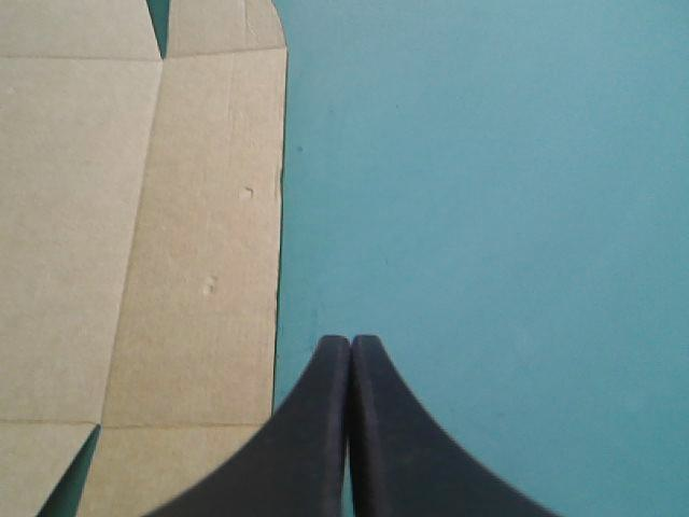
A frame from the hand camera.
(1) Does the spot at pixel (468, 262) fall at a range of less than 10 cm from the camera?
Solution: no
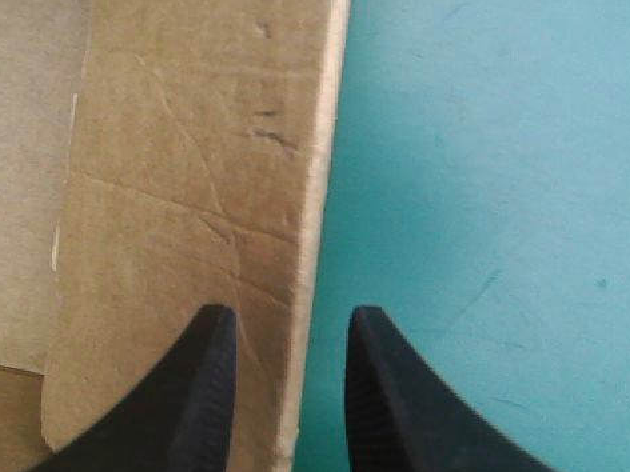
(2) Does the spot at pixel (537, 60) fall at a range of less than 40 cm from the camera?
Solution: yes
